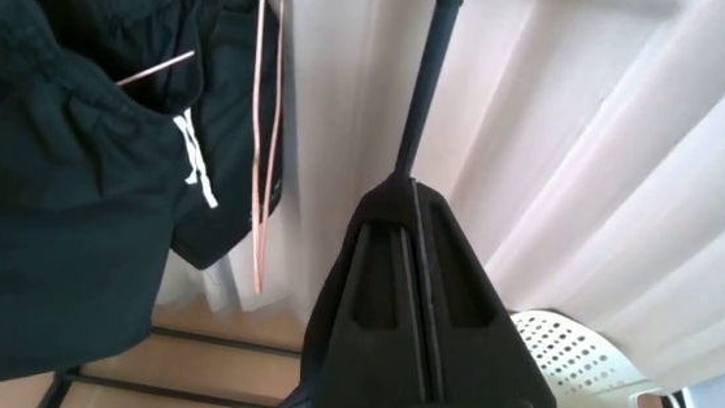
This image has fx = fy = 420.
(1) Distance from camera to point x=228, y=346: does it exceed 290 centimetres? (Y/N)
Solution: N
